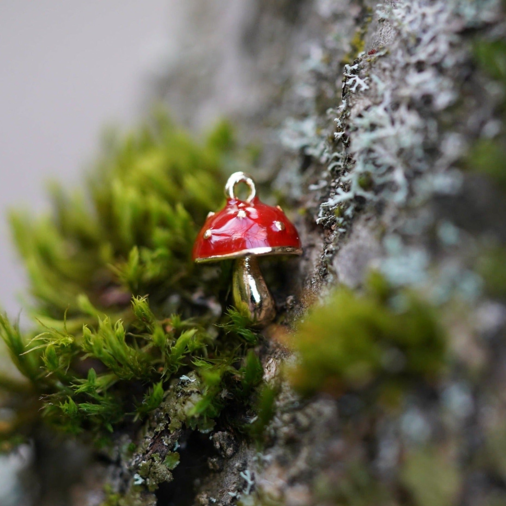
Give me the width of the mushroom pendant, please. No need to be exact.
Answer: 1 centimetre
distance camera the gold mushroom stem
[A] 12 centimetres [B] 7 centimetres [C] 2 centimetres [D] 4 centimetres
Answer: [B] 7 centimetres
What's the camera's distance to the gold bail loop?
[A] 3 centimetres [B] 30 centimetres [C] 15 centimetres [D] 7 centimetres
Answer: [D] 7 centimetres
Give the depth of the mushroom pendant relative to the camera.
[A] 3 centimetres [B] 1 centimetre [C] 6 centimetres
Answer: [C] 6 centimetres
